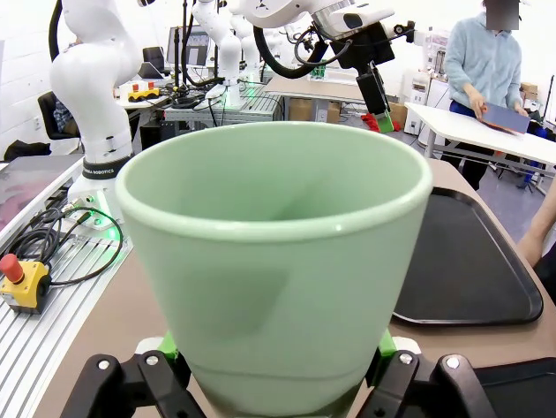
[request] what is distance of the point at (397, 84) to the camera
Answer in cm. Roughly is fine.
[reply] 456 centimetres
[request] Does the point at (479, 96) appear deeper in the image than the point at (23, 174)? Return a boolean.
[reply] true
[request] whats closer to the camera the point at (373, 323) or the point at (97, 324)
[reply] the point at (373, 323)
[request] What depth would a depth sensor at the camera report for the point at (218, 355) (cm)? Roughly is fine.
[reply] 7 centimetres
